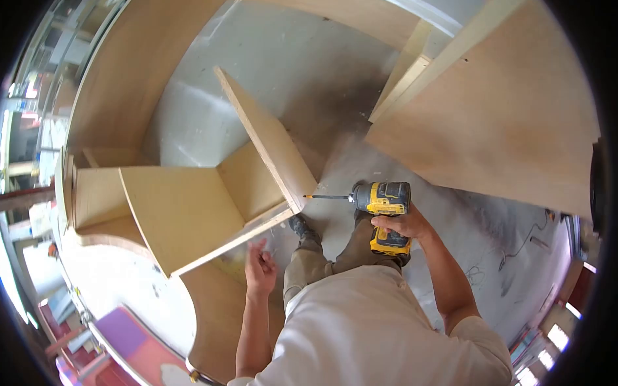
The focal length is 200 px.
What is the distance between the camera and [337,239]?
55.62 inches

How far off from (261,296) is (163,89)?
1.965m

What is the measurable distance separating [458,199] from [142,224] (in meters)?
1.923

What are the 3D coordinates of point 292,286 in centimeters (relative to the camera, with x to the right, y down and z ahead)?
(-4.9, 30.1, 59.8)

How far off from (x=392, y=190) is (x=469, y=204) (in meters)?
1.459

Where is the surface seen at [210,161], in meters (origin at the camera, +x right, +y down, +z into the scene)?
(-0.759, -0.239, 1.415)

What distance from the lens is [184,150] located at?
138.5 cm

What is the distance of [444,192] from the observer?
1243mm

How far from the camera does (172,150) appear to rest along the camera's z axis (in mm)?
1392

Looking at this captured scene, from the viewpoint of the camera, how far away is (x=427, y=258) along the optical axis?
0.375 meters

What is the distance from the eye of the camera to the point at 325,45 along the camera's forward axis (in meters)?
1.206

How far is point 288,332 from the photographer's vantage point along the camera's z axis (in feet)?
1.098

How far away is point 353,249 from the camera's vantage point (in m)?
0.669

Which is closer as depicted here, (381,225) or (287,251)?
(381,225)

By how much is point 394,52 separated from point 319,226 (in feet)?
4.861

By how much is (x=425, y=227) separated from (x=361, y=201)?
0.503 ft

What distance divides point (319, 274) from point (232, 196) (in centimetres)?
92.7

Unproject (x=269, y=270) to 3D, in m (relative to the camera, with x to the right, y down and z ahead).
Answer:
(-0.101, 0.204, 0.492)

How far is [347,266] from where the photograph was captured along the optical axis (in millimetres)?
560
